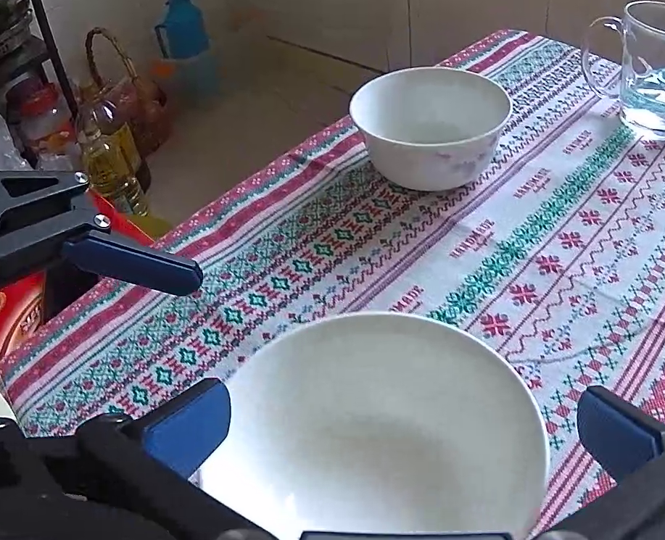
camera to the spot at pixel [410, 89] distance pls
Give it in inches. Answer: Relative to the camera, the spot at pixel [410, 89] sits at a depth of 15.1 in.
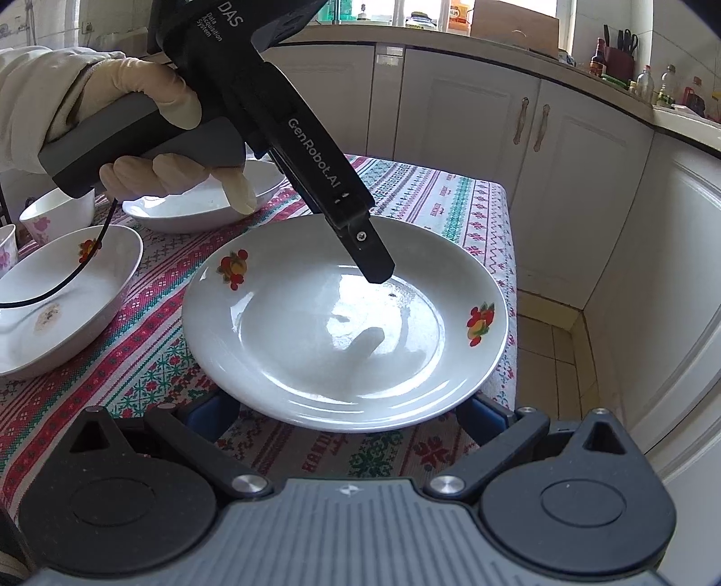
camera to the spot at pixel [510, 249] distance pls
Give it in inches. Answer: Relative to the camera, the spot at pixel [510, 249] sits at a depth of 11.8 in.
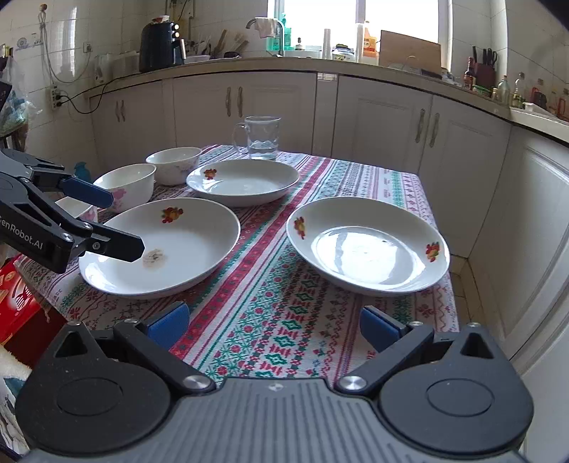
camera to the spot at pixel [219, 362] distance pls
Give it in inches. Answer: Relative to the camera, the spot at pixel [219, 362] sits at a depth of 6.9 in.
